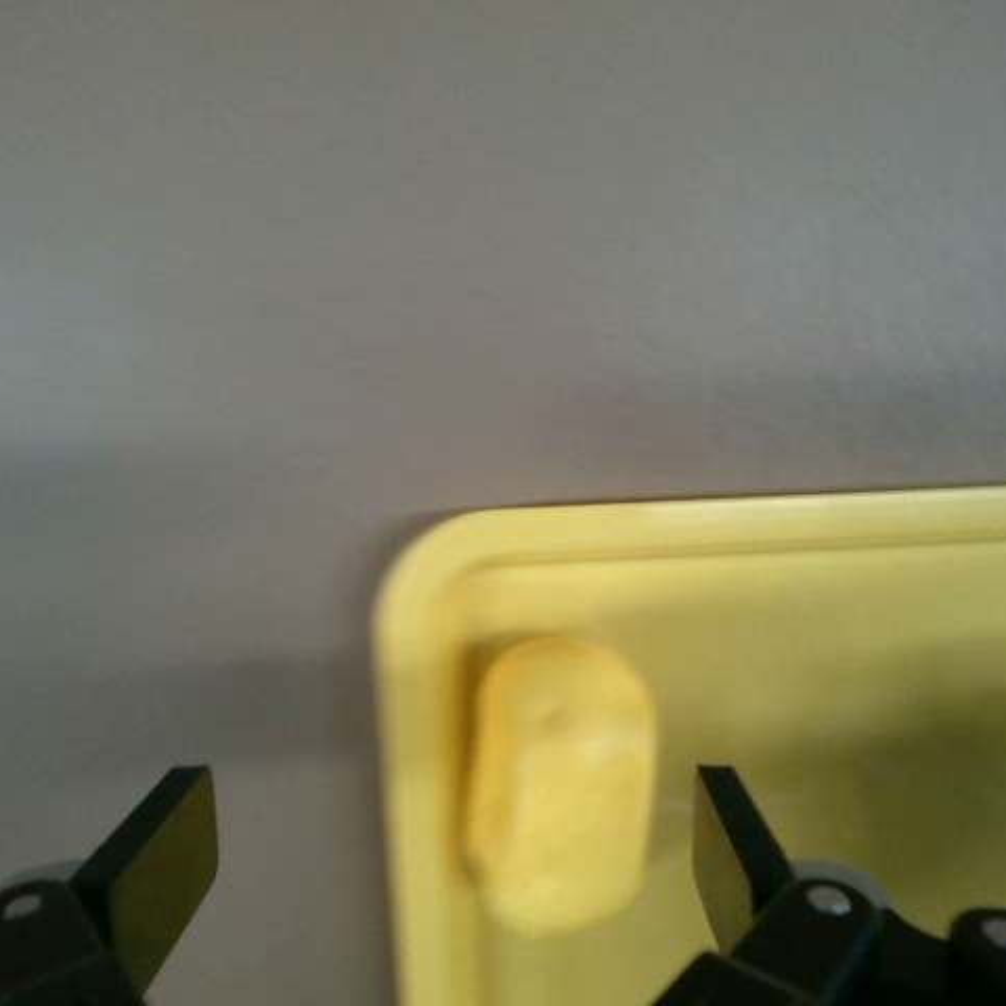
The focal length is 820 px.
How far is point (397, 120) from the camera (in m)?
0.254
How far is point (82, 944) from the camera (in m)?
0.093
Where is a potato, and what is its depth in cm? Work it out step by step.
Location: (558, 784)
Edge pixels: (546, 935), (576, 639)
Size in pixels = √((576 − 546)² + (935 − 639)²) = 298 px
Actual size ≈ 9.4 cm
Distance = focal length × actual size / size in pixels = 820 × 9.4 / 298 = 25.9 cm
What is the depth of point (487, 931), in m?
0.301
